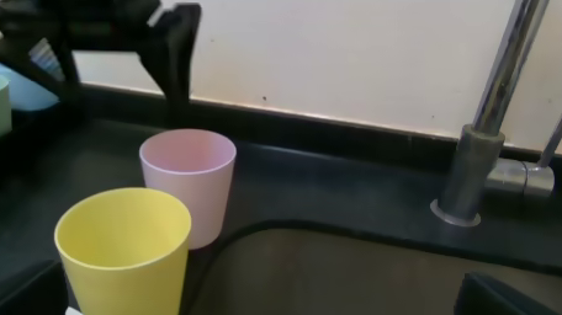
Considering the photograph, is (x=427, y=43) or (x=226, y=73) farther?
(x=226, y=73)

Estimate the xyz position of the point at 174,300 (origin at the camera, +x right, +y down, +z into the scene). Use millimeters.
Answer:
(-66, 89, 249)

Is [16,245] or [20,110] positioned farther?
[20,110]

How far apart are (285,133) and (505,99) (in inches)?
9.59

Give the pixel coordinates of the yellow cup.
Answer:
[125,262]

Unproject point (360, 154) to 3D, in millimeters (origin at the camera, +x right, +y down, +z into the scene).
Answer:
(98, -4, 505)

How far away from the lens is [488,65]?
1.505 ft

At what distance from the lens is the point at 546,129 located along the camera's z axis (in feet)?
1.575

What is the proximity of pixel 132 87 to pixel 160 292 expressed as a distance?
0.364m

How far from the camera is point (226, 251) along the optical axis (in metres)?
0.343

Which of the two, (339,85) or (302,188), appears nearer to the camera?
(302,188)

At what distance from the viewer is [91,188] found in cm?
39.4

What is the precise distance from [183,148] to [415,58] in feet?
0.944

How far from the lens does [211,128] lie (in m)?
0.517

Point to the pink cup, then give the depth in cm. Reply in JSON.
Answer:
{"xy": [189, 181], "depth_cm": 29.4}

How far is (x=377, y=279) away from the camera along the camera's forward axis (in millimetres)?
347

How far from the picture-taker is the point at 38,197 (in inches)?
14.72

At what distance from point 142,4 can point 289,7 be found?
248 mm

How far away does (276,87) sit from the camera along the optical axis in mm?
504
